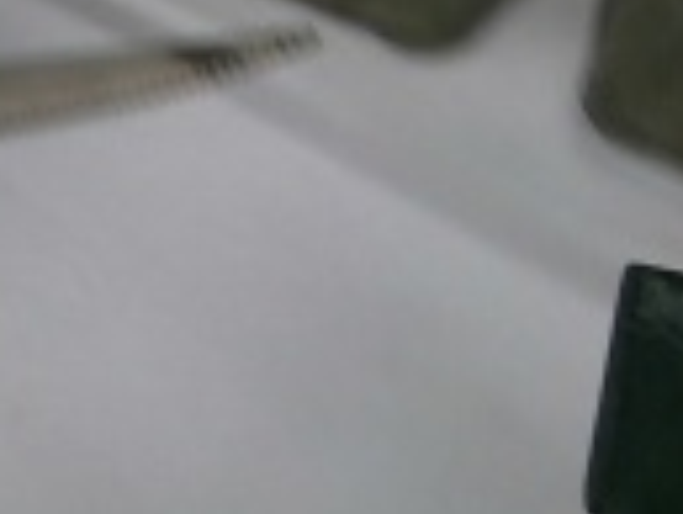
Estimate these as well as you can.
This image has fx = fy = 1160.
Are the camera and the point at (172,45) separated by more than 500 millimeters?
(1) No
(2) Yes
Answer:
1
Report the depth value at the point at (489,82).
(1) 352 millimeters
(2) 230 millimeters
(3) 538 millimeters
Answer:
2
please estimate depth for the point at (283,490)
(1) 380 millimeters
(2) 257 millimeters
(3) 173 millimeters
Answer:
3
Less than 200 millimeters between the lens and the point at (262,490)?
(1) No
(2) Yes
Answer:
2
For this image, determine the depth of the point at (426,209).
(1) 329 millimeters
(2) 210 millimeters
(3) 807 millimeters
(4) 515 millimeters
Answer:
2
From where this photo was taken, how far away is the point at (569,304)?
(1) 196 millimeters
(2) 98 millimeters
(3) 393 millimeters
Answer:
1
